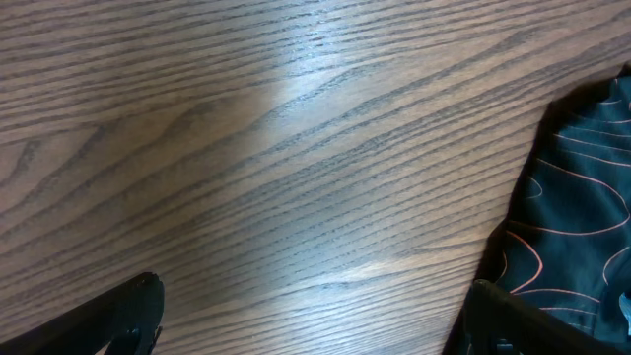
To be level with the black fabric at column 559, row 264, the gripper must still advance 10.7 cm.
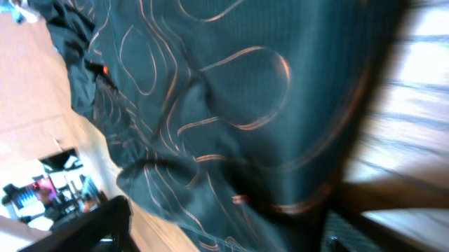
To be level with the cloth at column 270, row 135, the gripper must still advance 0.8 cm.
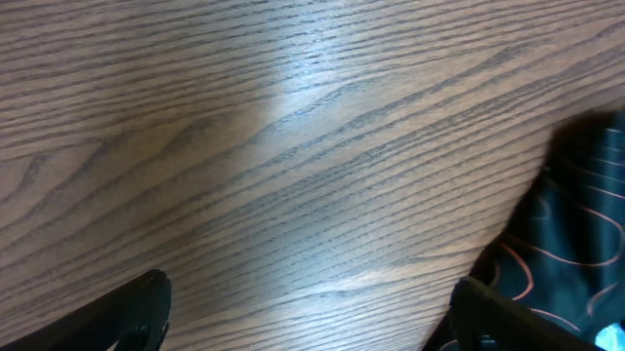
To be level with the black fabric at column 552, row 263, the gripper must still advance 9.4 cm.
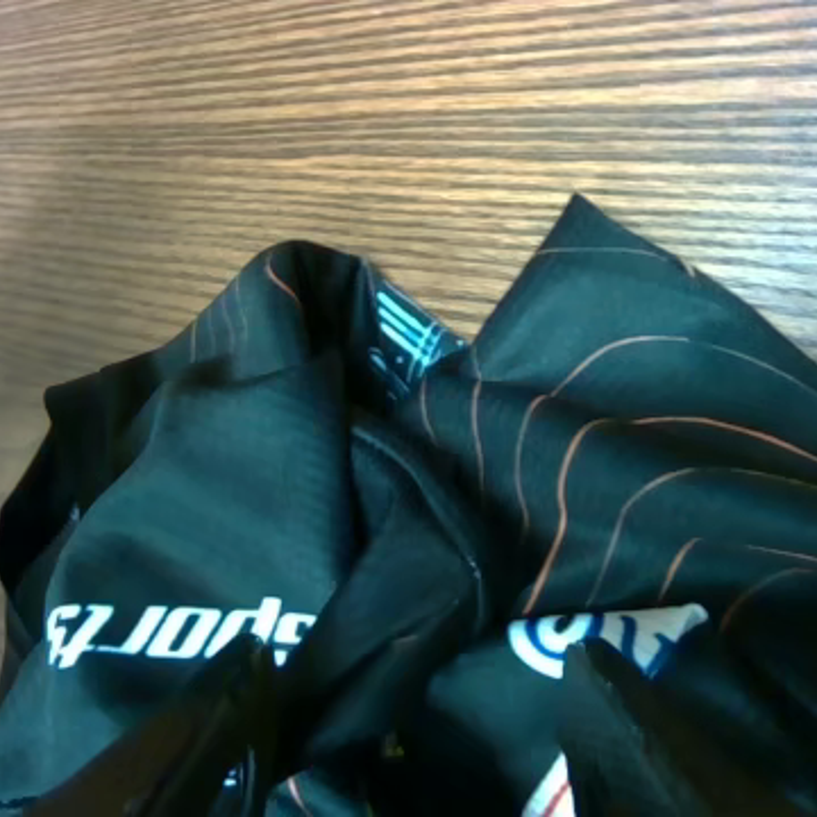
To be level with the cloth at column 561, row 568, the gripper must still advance 3.0 cm.
